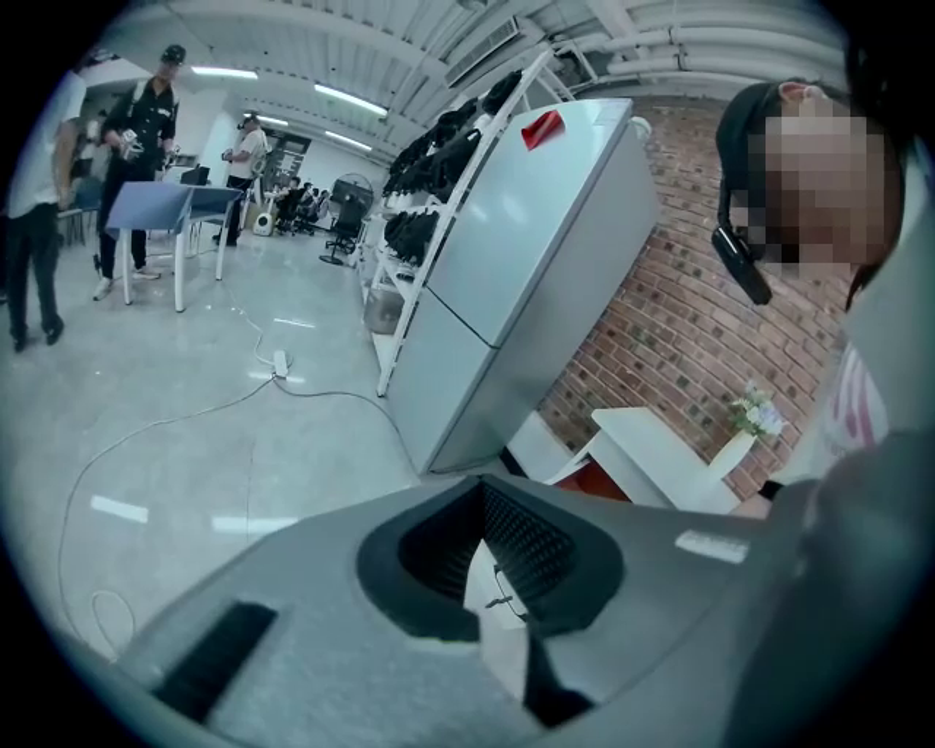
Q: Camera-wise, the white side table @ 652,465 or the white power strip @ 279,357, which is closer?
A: the white side table
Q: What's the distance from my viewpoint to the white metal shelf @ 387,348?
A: 135.2 cm
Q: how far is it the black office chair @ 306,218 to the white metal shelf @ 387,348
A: 530.4 cm
